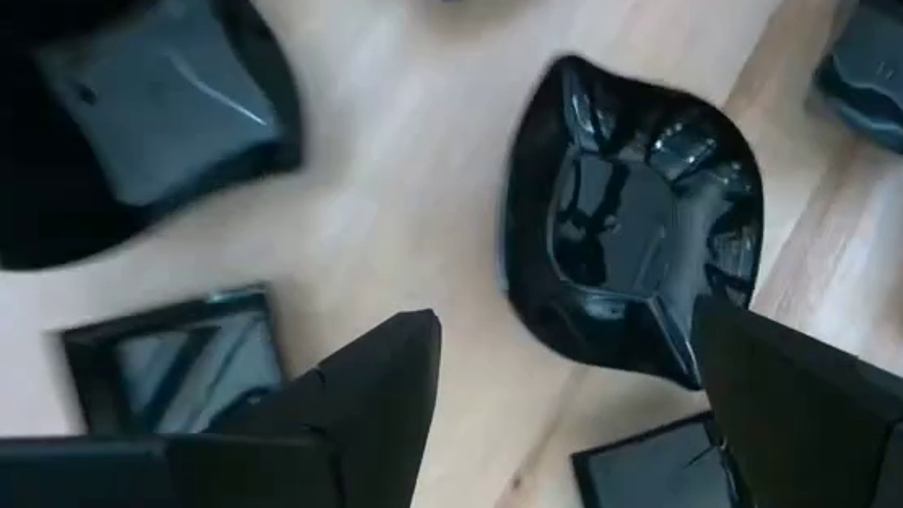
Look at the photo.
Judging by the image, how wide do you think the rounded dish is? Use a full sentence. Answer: To fit around the rounded dish, the fingers should spread 0.081 metres.
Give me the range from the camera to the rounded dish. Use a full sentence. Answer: The camera sees the rounded dish at a depth of 0.154 metres.
